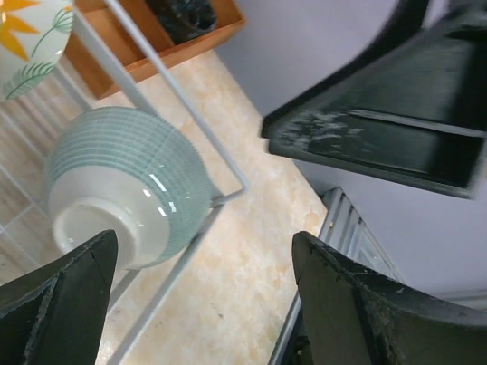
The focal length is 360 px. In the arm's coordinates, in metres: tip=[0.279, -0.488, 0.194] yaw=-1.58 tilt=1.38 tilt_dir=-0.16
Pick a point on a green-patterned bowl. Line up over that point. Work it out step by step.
Green-patterned bowl: at (124, 174)
Going straight down, the gripper lands at: (141, 267)
Offset right in the image ≈ -0.017 m
Offset up in the image ≈ 0.050 m
Image right, in the arm's axes = (cos(yaw), sin(yaw)) = (cos(-1.58), sin(-1.58)) = (-0.009, -1.000)
Image up, in the arm's axes = (-sin(yaw), cos(yaw)) = (1.000, -0.009)
Move = offset right * image right + offset up * image up = -0.017 * (-0.009, -1.000) + 0.050 * (1.000, -0.009) = (0.050, 0.017) m
Goal = tip + move = (0.279, -0.488) + (0.050, 0.017) = (0.329, -0.471) m
Distance to move = sqrt(0.050^2 + 0.017^2) = 0.053 m
Lined up to begin with (within 0.02 m)? 0.053 >= 0.02, so no
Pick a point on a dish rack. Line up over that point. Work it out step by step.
Dish rack: at (36, 108)
Going straight down, the gripper lands at: (141, 267)
Offset right in the image ≈ -0.058 m
Offset up in the image ≈ 0.155 m
Image right, in the arm's axes = (cos(yaw), sin(yaw)) = (cos(-1.58), sin(-1.58)) = (-0.009, -1.000)
Image up, in the arm's axes = (-sin(yaw), cos(yaw)) = (1.000, -0.009)
Move = offset right * image right + offset up * image up = -0.058 * (-0.009, -1.000) + 0.155 * (1.000, -0.009) = (0.156, 0.057) m
Goal = tip + move = (0.279, -0.488) + (0.156, 0.057) = (0.435, -0.431) m
Distance to move = sqrt(0.156^2 + 0.057^2) = 0.166 m
Lined up to begin with (within 0.02 m)? 0.166 >= 0.02, so no
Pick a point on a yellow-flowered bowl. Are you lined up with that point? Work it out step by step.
Yellow-flowered bowl: at (28, 9)
Going straight down, the gripper lands at: (141, 267)
Offset right in the image ≈ -0.087 m
Offset up in the image ≈ 0.126 m
Image right, in the arm's axes = (cos(yaw), sin(yaw)) = (cos(-1.58), sin(-1.58)) = (-0.009, -1.000)
Image up, in the arm's axes = (-sin(yaw), cos(yaw)) = (1.000, -0.009)
Move = offset right * image right + offset up * image up = -0.087 * (-0.009, -1.000) + 0.126 * (1.000, -0.009) = (0.127, 0.086) m
Goal = tip + move = (0.279, -0.488) + (0.127, 0.086) = (0.406, -0.402) m
Distance to move = sqrt(0.127^2 + 0.086^2) = 0.153 m
Lined up (within 0.02 m)? 0.153 >= 0.02, so no
